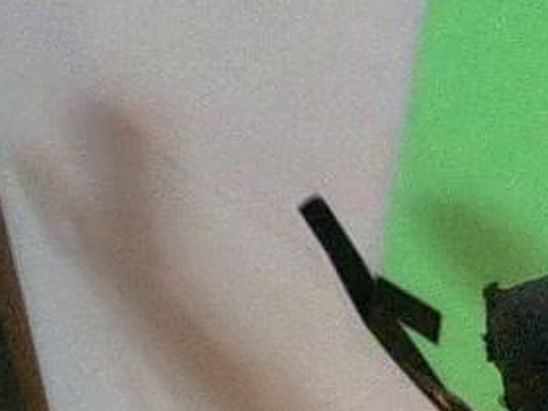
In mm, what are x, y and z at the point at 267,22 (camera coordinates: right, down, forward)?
(-3, -70, 305)

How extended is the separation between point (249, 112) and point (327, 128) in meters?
0.043

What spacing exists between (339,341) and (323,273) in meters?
0.038

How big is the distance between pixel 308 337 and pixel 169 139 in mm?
119

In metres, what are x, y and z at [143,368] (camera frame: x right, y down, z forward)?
(-0.092, 0.116, 0.549)

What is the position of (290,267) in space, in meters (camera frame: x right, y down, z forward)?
(0.007, 0.029, 0.368)

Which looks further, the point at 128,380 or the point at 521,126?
the point at 128,380

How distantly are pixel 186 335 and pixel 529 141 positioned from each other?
284mm

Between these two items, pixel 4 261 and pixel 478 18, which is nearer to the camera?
pixel 478 18

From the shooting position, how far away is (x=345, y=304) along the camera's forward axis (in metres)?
0.351

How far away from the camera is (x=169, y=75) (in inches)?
14.43

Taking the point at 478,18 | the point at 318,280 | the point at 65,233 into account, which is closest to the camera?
the point at 478,18

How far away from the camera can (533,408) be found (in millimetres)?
94

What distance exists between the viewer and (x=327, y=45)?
0.950 feet

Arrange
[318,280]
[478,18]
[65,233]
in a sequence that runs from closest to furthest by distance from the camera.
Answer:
[478,18]
[318,280]
[65,233]

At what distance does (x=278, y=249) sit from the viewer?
1.208 feet

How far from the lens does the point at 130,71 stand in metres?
0.387

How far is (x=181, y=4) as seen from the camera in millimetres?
337

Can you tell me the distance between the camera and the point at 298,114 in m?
0.316

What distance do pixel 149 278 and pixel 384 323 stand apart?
0.190 meters

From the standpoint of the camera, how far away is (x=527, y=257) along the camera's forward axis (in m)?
0.268

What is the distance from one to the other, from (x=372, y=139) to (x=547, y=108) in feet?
0.231

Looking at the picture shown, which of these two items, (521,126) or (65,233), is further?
(65,233)
